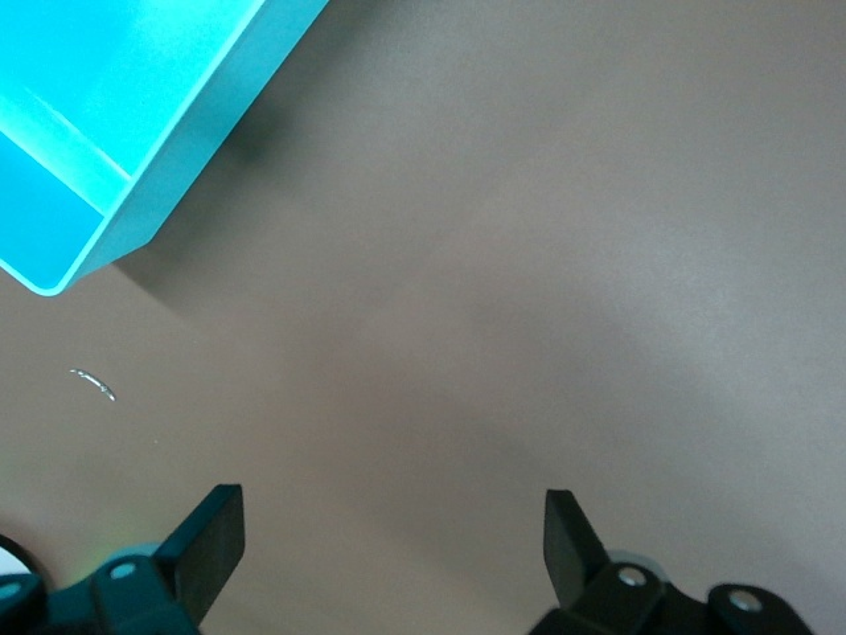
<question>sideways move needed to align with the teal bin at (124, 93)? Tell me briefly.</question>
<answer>Maybe 201 mm left.</answer>
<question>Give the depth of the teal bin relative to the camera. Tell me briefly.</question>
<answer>Roughly 354 mm from the viewpoint.</answer>
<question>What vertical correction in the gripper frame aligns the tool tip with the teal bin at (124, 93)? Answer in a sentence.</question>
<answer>Move 205 mm up.</answer>
